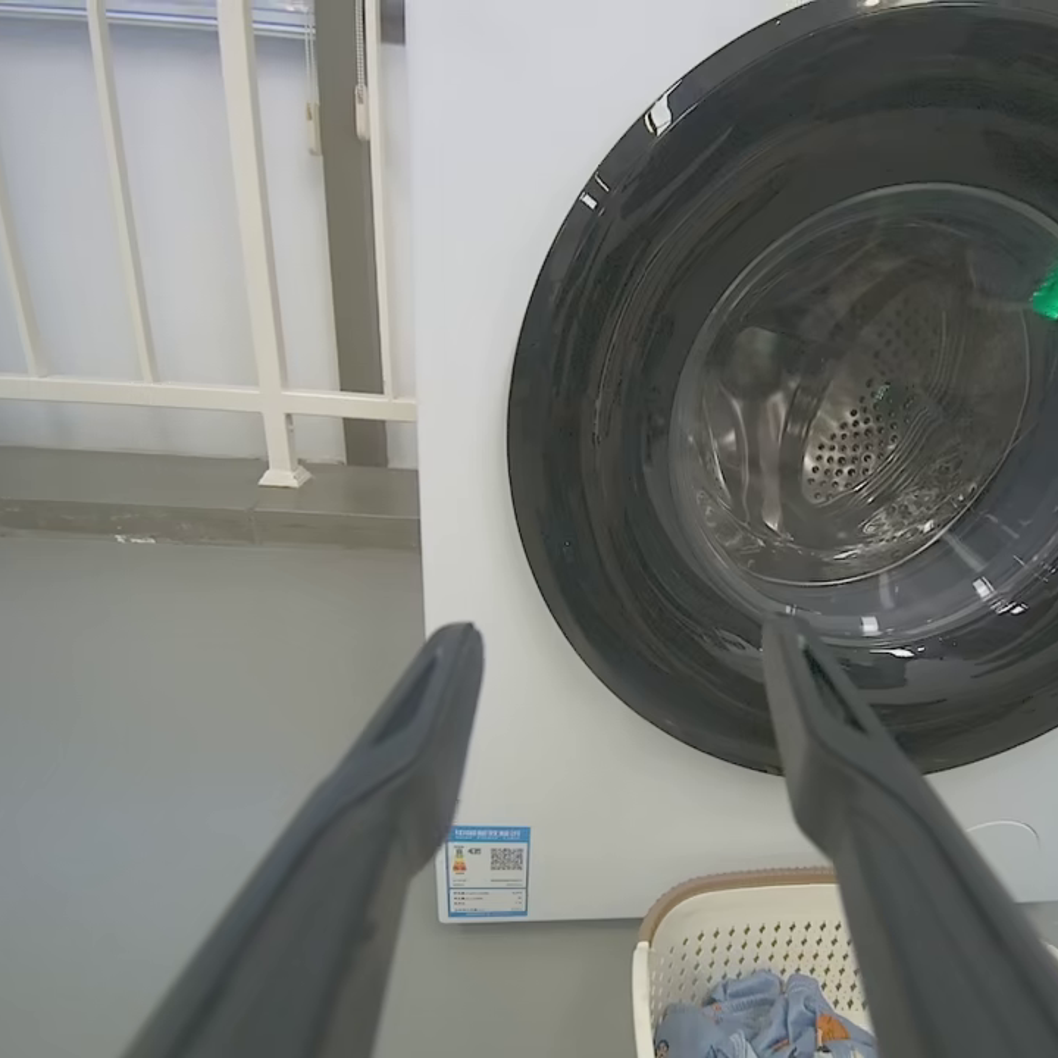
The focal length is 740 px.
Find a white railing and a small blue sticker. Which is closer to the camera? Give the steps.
White railing: pixel (269, 398), depth ≈ 110.2 cm
Small blue sticker: pixel (485, 854), depth ≈ 54.6 cm
Compare the depths: 54.6 < 110.2
Closer: small blue sticker
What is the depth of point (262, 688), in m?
0.841
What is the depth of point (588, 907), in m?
0.581
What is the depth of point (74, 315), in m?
1.041
